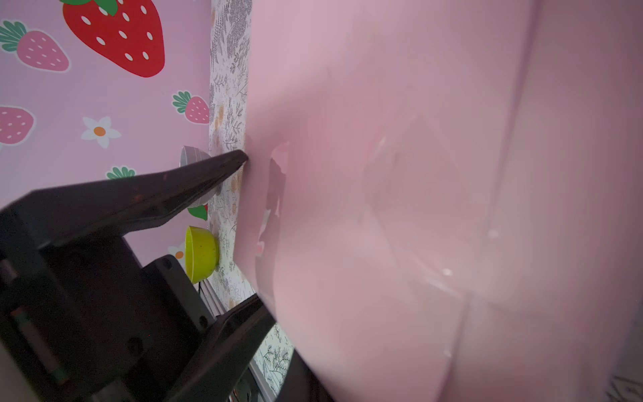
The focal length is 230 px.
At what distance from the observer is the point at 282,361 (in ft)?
0.817

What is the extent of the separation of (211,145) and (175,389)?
1.680 ft

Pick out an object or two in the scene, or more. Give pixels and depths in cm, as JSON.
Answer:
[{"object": "yellow-green bowl", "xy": [200, 254], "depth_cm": 43.7}]

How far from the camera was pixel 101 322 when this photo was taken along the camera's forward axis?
3.41 inches

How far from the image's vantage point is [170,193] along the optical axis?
0.101 meters

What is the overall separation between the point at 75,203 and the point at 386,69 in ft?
0.382

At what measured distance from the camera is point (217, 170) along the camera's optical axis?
11.2 cm

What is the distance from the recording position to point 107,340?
0.085m

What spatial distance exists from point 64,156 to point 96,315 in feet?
1.912

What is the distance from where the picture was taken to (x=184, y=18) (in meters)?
0.564

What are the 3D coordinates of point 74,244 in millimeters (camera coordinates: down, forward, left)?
(19, 90, 98)

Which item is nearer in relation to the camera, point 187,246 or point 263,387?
point 263,387

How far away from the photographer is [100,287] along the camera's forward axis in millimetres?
94

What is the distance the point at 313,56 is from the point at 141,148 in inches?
24.74

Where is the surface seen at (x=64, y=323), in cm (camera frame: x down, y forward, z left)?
(4.3, 8.0, 9.1)

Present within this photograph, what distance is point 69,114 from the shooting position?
459 mm

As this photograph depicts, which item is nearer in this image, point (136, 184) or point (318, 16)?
point (318, 16)

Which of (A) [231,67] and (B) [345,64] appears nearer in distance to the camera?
(B) [345,64]
